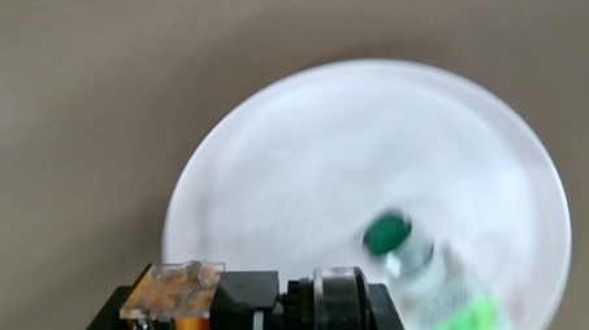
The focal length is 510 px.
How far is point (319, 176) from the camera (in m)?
0.237
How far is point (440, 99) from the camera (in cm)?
22.2
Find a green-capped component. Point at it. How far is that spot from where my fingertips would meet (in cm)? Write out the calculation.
Where the fingertips would meet: at (250, 303), depth ≈ 16.4 cm
Green-capped component: at (389, 231), depth ≈ 22.9 cm
Forward = object depth - fingertip depth = 22.9 - 16.4 = 6.5 cm
Right of the fingertips ≈ 5.9 cm
Down from the fingertips ≈ -0.9 cm
Total distance = sqrt(forward^2 + right^2 + down^2) = sqrt(6.5^2 + 5.9^2 + (-0.9)^2) = 8.8 cm
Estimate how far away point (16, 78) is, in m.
0.235
